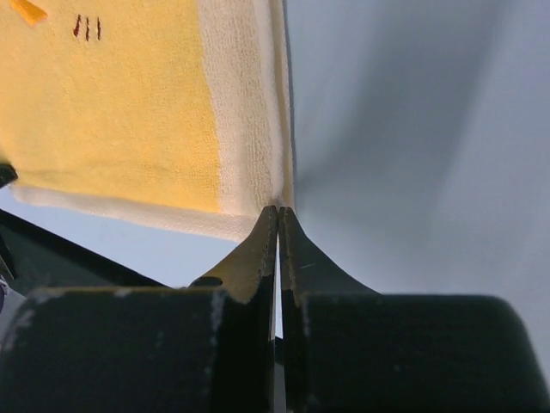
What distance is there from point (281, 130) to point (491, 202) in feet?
0.285

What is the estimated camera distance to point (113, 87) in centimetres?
18.8

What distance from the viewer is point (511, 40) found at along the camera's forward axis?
8.9cm

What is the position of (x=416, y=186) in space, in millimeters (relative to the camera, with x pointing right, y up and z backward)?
(48, 8, -118)

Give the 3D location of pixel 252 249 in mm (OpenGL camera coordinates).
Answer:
(-9, -13, -108)

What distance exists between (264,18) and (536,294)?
13.8 centimetres

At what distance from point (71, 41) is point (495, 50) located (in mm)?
203

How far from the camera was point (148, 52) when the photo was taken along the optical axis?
164 mm

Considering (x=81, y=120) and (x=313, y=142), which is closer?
(x=313, y=142)

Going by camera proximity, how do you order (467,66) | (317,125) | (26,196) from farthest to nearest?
1. (26,196)
2. (317,125)
3. (467,66)

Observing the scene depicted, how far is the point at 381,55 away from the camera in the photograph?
0.342 feet

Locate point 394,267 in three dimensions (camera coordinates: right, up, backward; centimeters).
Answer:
(4.7, -2.4, -13.7)

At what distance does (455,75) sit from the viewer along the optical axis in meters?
0.098

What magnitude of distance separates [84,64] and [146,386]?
20.8cm

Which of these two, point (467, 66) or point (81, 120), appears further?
point (81, 120)

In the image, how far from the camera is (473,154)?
0.105 m

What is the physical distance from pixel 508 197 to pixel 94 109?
0.217 metres

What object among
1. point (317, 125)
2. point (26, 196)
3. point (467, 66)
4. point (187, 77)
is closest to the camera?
point (467, 66)

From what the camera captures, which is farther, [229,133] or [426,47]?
[229,133]

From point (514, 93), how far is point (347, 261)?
8.5 centimetres

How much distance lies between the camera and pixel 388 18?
9.9cm

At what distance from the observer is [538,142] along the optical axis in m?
0.096

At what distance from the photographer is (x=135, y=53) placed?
16.8 centimetres
